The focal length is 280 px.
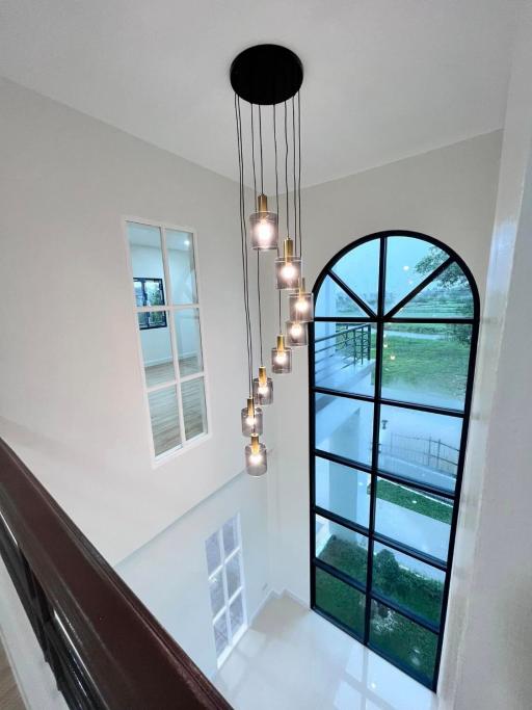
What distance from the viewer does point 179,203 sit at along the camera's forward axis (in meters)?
2.44

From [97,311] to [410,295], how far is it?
2.69m

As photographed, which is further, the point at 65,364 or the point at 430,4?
the point at 65,364

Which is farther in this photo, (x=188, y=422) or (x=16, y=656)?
(x=188, y=422)

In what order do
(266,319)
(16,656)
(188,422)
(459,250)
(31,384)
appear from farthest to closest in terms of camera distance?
(266,319) → (188,422) → (459,250) → (31,384) → (16,656)

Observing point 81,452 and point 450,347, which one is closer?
point 81,452

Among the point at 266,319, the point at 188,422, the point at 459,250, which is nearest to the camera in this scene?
the point at 459,250

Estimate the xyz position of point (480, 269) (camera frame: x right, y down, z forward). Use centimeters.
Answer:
(175, -70, 232)

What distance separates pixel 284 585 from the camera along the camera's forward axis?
4.25 meters

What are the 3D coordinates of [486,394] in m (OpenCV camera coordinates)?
(0.54, 0.10, 0.70)

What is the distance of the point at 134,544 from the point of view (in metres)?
2.35

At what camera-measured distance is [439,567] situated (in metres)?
2.93

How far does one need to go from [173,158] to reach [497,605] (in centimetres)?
299

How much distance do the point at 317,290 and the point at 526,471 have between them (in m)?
2.95

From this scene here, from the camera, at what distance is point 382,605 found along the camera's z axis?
3.38 meters

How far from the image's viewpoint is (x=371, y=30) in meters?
1.33

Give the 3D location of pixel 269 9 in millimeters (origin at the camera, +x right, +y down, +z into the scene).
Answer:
(16, -1477, 1219)

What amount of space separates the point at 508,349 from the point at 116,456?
7.95ft

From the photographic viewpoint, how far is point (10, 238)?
159cm

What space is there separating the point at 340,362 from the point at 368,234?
1.38m

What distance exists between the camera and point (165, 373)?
2.59m

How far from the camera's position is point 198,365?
2846 mm

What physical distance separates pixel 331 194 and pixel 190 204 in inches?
56.4
